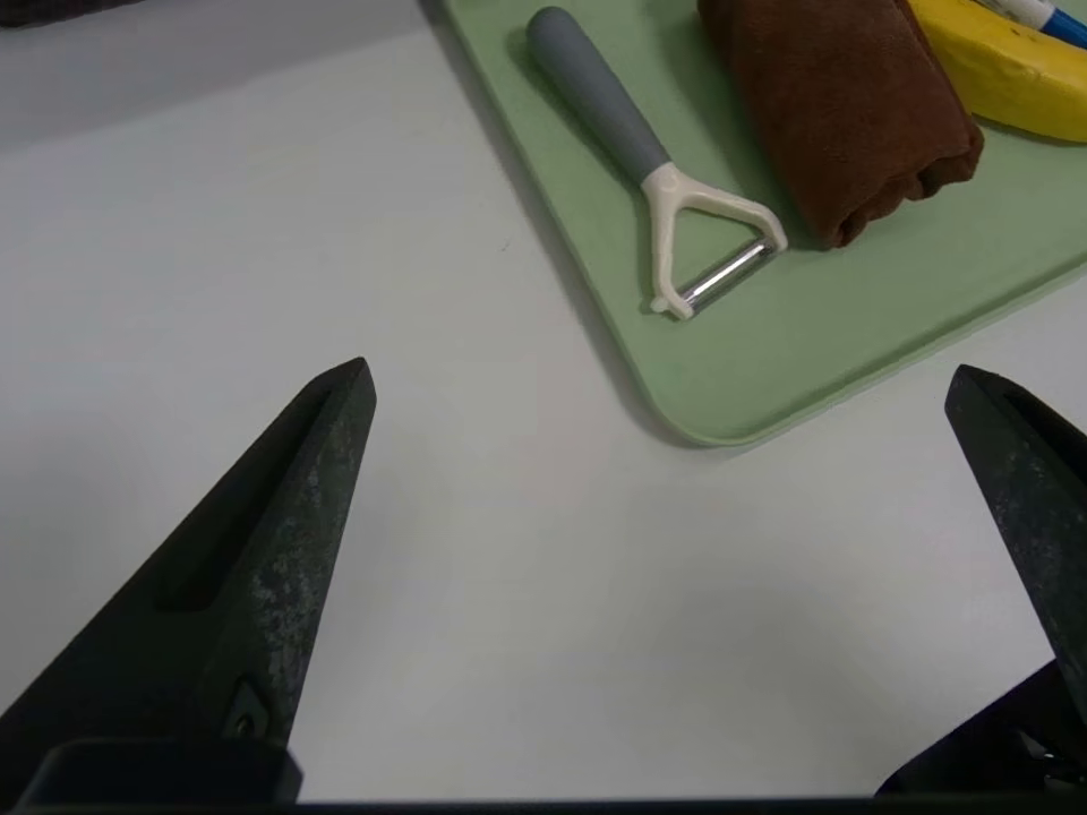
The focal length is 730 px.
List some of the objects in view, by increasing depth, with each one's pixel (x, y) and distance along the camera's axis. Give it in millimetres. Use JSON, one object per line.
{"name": "rolled brown towel", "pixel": [849, 102], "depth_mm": 287}
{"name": "gray-handled vegetable peeler", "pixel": [556, 41], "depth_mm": 303}

